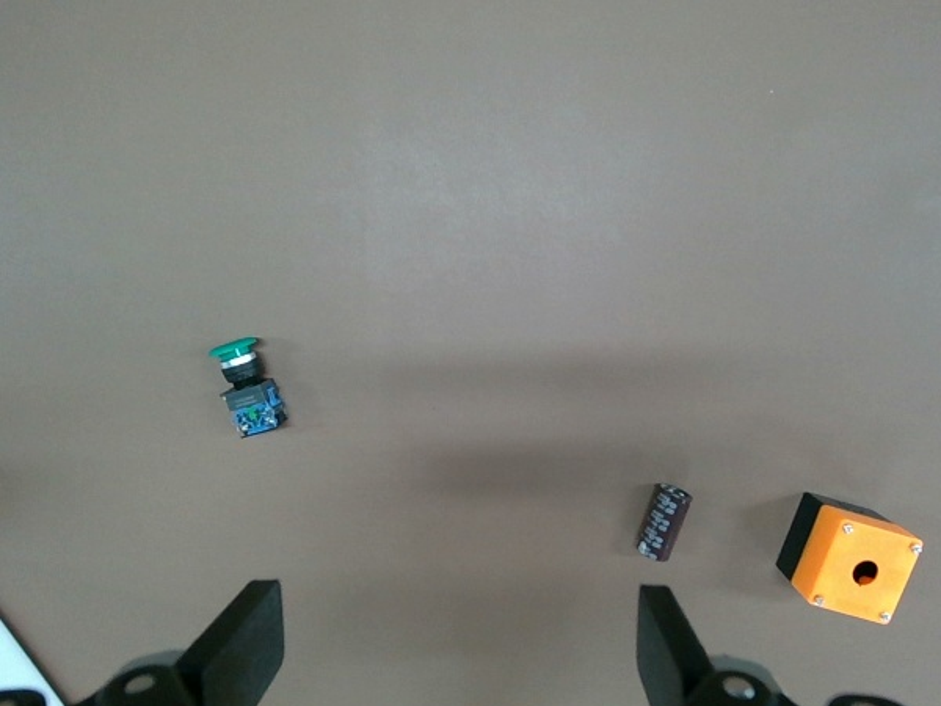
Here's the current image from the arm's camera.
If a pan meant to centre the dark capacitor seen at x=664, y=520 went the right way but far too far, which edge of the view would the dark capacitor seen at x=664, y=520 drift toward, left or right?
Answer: left
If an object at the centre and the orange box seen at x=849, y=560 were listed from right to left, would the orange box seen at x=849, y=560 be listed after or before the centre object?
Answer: before
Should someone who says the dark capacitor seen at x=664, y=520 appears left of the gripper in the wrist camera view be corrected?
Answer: yes
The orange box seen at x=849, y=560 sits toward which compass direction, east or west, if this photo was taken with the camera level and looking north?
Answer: east
